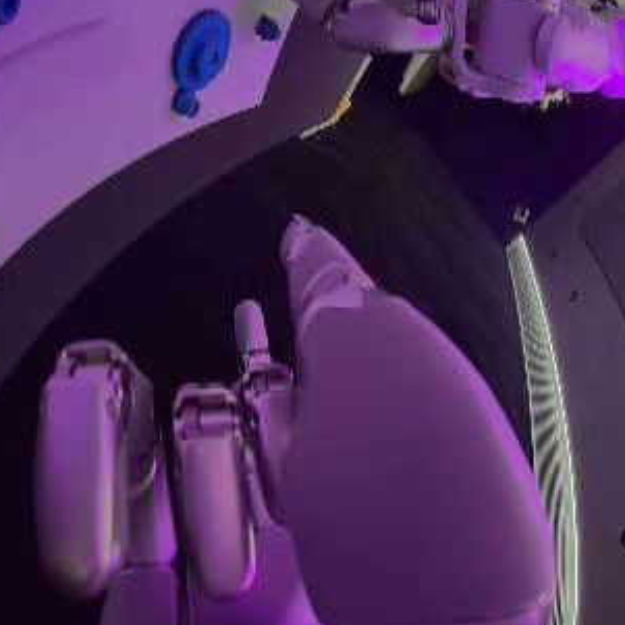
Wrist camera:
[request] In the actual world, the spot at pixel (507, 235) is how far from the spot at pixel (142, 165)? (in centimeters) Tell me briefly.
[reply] ~303.1 centimeters
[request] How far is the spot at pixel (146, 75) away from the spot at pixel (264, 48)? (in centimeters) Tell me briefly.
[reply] They're about 16.5 centimeters apart.
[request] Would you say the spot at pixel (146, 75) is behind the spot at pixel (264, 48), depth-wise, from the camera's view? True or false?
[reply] false
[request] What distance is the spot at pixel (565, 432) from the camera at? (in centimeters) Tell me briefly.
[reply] I'd estimate 104.0 centimeters.
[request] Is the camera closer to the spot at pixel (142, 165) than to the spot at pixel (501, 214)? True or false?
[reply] true
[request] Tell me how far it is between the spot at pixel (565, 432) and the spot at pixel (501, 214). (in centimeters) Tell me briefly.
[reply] I get 185.7 centimeters.
